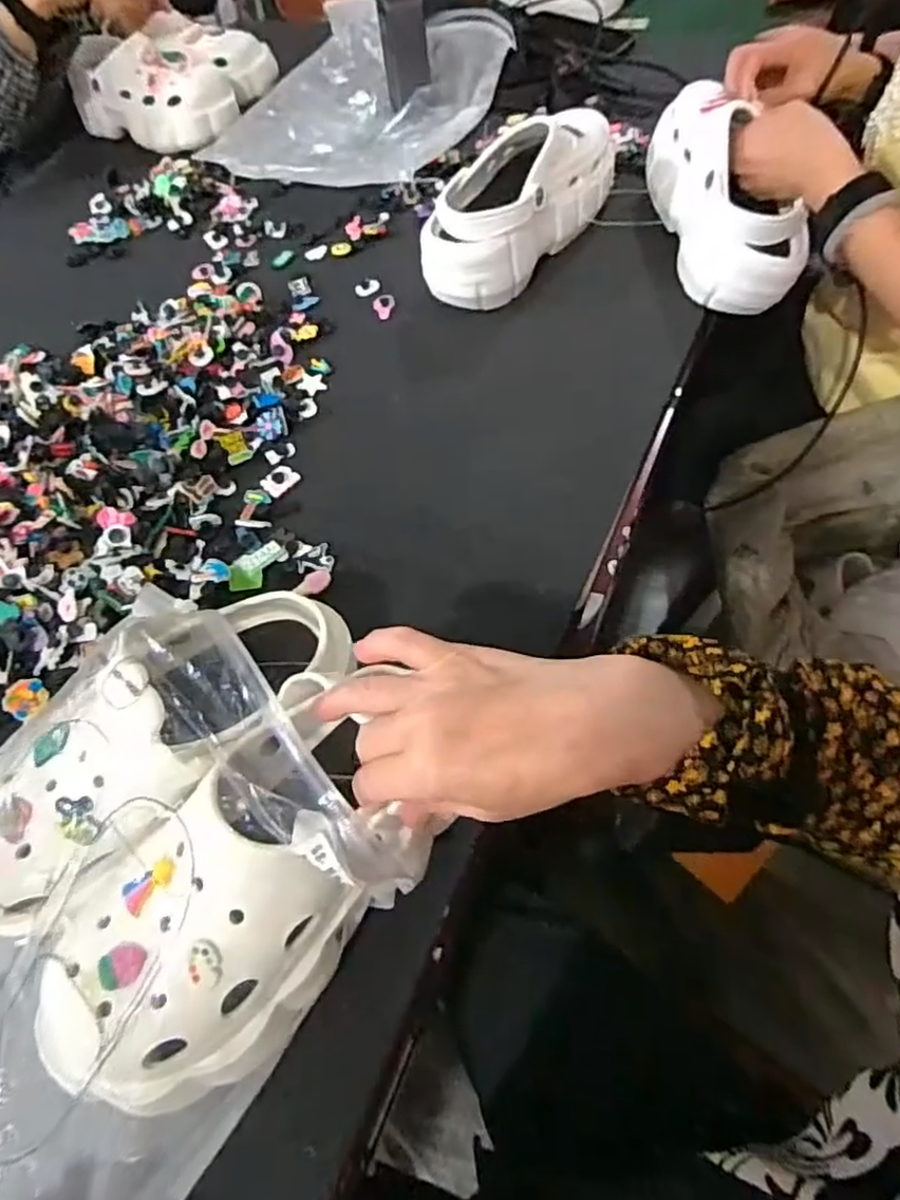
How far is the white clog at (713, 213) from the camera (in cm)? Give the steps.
Opposite edges: (687, 84), (766, 310)
Real size ≈ 23.2 cm
Size in the image = √((766 − 687)² + (310 − 84)²) = 239 px
Focal length ≈ 670 px
Depth = focal length × real size ÷ size in the image = 670 × 23.2 ÷ 239 = 65.0 cm
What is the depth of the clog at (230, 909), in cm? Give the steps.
Opposite edges: (333, 724), (37, 1042)
Real size ≈ 21.9 cm
Size in the image = √((333 − 37)² + (1042 − 724)²) = 434 px
Depth = focal length × real size ÷ size in the image = 670 × 21.9 ÷ 434 = 33.8 cm
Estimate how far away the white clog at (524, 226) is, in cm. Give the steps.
Opposite edges: (606, 117), (431, 294)
Real size ≈ 25.3 cm
Size in the image = √((606 − 431)² + (294 − 117)²) = 249 px
Depth = focal length × real size ÷ size in the image = 670 × 25.3 ÷ 249 = 68.1 cm
